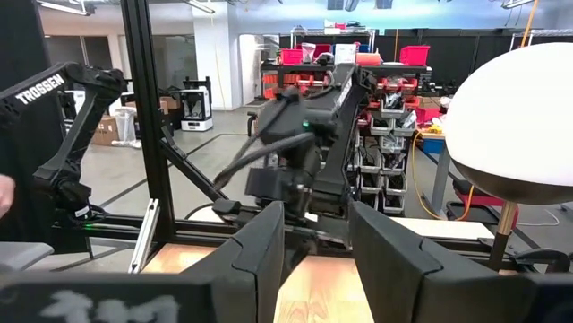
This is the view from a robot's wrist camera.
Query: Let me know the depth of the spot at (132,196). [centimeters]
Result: 275.9 centimeters
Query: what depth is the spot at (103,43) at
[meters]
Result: 4.683 meters
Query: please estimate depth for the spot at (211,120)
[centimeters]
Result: 533.6 centimeters
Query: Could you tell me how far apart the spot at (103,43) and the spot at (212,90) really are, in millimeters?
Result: 1883 millimeters
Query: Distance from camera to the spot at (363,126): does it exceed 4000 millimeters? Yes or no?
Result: no
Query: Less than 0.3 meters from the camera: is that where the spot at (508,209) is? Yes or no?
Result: no
